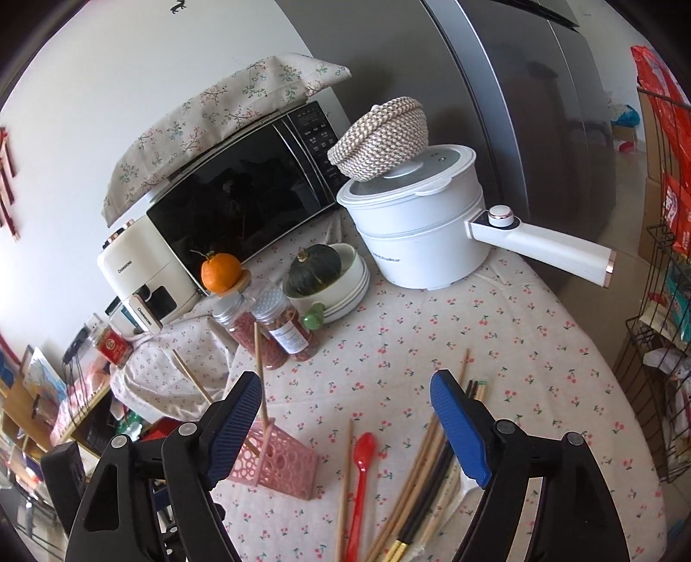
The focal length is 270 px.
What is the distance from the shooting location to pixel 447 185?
0.28 metres

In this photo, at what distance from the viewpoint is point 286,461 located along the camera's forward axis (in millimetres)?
243

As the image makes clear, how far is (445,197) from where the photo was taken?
0.992ft

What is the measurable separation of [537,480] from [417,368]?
0.690 ft

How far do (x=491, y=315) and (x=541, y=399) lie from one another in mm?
143

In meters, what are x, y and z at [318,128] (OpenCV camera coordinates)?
(-0.063, -0.378, 0.482)

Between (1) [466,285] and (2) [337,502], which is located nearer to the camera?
(2) [337,502]

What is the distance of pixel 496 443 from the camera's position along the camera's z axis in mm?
67

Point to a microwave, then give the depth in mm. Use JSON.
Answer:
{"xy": [242, 208], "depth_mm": 514}

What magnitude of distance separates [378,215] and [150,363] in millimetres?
691

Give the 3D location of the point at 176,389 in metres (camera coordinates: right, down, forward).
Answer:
(-0.484, 0.243, 0.615)

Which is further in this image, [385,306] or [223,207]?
[223,207]

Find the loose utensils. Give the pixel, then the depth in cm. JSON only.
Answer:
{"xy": [414, 470], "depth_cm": 23.2}

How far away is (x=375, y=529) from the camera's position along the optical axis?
0.650 ft

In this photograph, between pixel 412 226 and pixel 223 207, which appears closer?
pixel 412 226

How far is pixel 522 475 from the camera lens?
0.162 ft

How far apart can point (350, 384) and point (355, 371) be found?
2.3 centimetres

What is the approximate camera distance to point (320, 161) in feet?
1.70

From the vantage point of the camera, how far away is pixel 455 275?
0.38 metres
